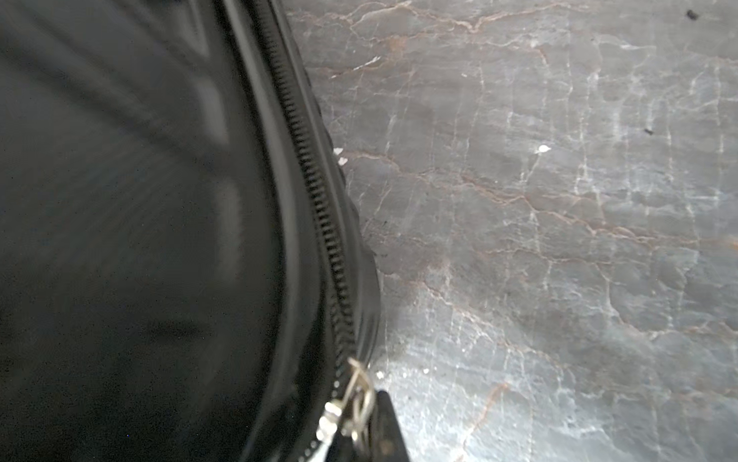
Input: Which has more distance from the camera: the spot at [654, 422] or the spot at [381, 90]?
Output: spot at [381, 90]
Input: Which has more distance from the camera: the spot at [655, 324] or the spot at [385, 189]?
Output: spot at [385, 189]
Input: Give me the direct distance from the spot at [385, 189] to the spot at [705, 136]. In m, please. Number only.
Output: 0.148
